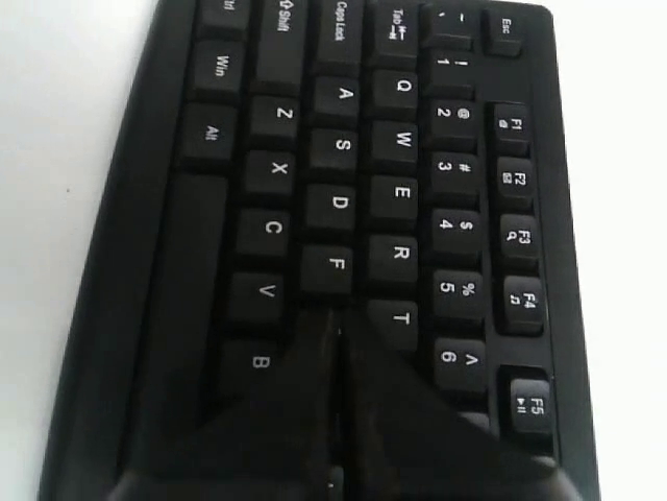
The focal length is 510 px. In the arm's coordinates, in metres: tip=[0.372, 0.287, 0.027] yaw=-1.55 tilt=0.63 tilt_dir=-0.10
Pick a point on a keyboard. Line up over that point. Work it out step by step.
Keyboard: pixel (335, 153)
Spot straight below the gripper: (330, 373)
Offset right in the image ≈ 0.000 m
Offset up in the image ≈ 0.064 m
Image right, in the arm's axes = (cos(yaw), sin(yaw)) = (cos(-1.55), sin(-1.55)) = (0.021, -1.000)
Image up, in the arm's axes = (-sin(yaw), cos(yaw)) = (1.000, 0.021)
Move = offset right * image right + offset up * image up = 0.000 * (0.021, -1.000) + 0.064 * (1.000, 0.021) = (0.064, 0.001) m
New position = tip + move = (0.372, 0.287) + (0.064, 0.001) = (0.436, 0.288) m
Length of the move = sqrt(0.064^2 + 0.001^2) = 0.064 m
Lined up to begin with (within 0.02 m)? 0.064 >= 0.02, so no
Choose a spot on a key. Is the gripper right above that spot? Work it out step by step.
Key: pixel (281, 47)
Spot straight below the gripper: (330, 373)
Offset right in the image ≈ -0.018 m
Offset up in the image ≈ 0.101 m
Image right, in the arm's axes = (cos(yaw), sin(yaw)) = (cos(-1.55), sin(-1.55)) = (0.021, -1.000)
Image up, in the arm's axes = (-sin(yaw), cos(yaw)) = (1.000, 0.021)
Move = offset right * image right + offset up * image up = -0.018 * (0.021, -1.000) + 0.101 * (1.000, 0.021) = (0.101, 0.020) m
New position = tip + move = (0.372, 0.287) + (0.101, 0.020) = (0.473, 0.307) m
Length of the move = sqrt(0.101^2 + 0.020^2) = 0.103 m
Lined up (within 0.02 m)? 0.103 >= 0.02, so no
